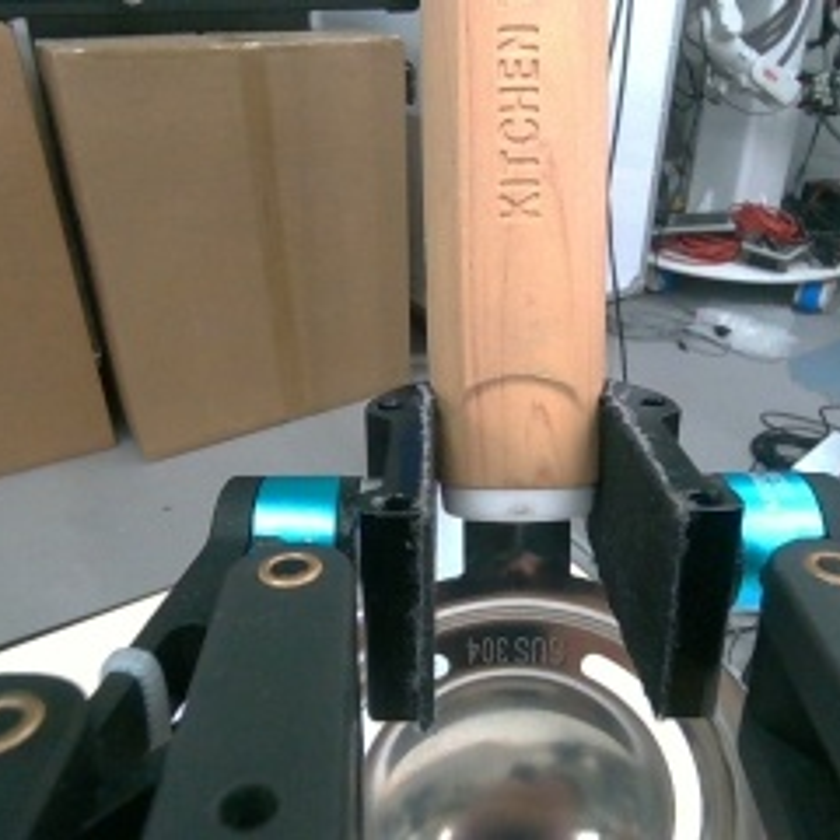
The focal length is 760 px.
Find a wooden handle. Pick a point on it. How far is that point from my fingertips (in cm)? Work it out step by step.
Where the fingertips would meet: at (497, 463), depth ≈ 11.2 cm
Wooden handle: at (512, 225), depth ≈ 9.9 cm
Forward = object depth - fingertip depth = 9.9 - 11.2 = -1.3 cm
Right of the fingertips ≈ 0.1 cm
Down from the fingertips ≈ -3.2 cm
Total distance = sqrt(forward^2 + right^2 + down^2) = sqrt((-1.3)^2 + 0.1^2 + (-3.2)^2) = 3.5 cm
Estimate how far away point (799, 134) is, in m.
2.83
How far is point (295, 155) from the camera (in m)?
1.68
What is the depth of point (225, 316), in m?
1.74
